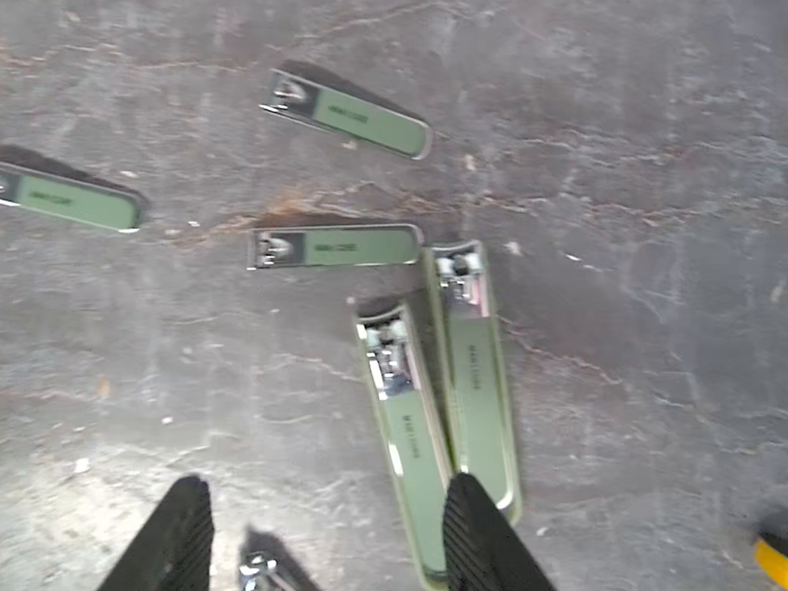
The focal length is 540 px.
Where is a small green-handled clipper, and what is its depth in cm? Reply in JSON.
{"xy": [478, 396], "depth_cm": 17.4}
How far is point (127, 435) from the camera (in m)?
0.18
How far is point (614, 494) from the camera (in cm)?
17.6
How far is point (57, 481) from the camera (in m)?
0.18
